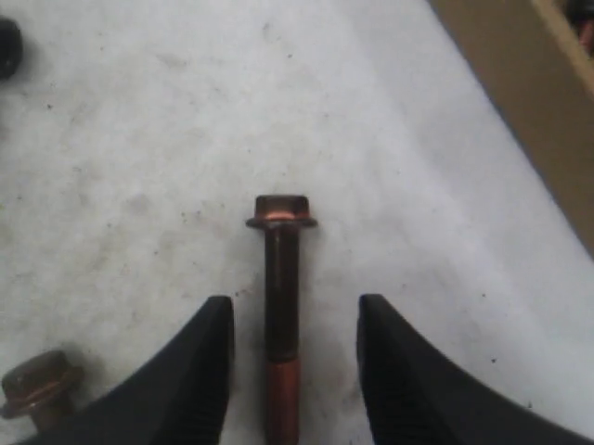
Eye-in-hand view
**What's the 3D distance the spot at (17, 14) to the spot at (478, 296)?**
~162 millimetres

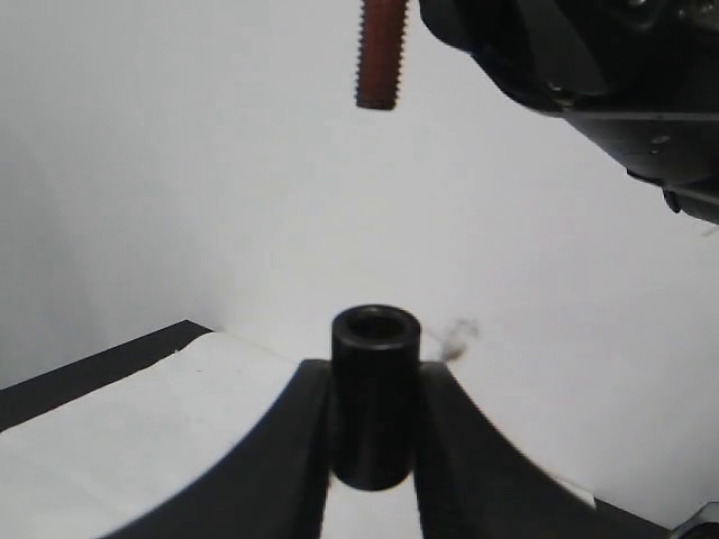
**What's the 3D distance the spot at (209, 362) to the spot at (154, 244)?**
~246 millimetres

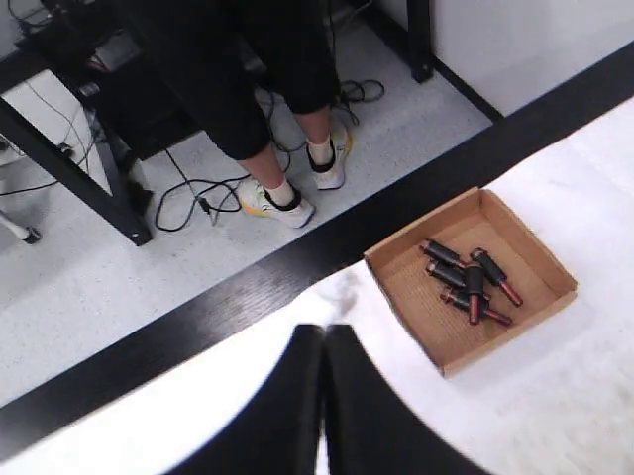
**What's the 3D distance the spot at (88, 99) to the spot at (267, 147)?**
~636 millimetres

